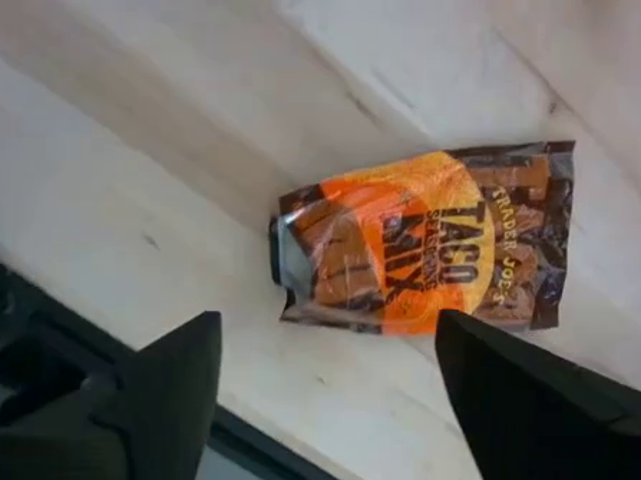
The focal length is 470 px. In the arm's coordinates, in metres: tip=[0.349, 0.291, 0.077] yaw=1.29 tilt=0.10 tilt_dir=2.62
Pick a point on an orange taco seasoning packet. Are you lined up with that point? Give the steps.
Orange taco seasoning packet: at (426, 242)
Going straight down, the gripper lands at: (321, 261)
Gap right in the image ≈ 0.043 m
Gap up in the image ≈ 0.004 m
Image right, in the arm's axes = (cos(yaw), sin(yaw)) = (cos(1.29), sin(1.29)) = (0.277, 0.961)
Image up, in the arm's axes = (-sin(yaw), cos(yaw)) = (-0.961, 0.277)
Move = gap right · image right + gap up · image up = 0.043 · (0.277, 0.961) + 0.004 · (-0.961, 0.277) = (0.008, 0.042) m
Target = tip + move = (0.349, 0.291) + (0.008, 0.042) = (0.357, 0.333) m
Distance to move = √(0.008² + 0.042²) = 0.043 m
Lined up (within 0.02 m)? 0.043 ≥ 0.02, so no
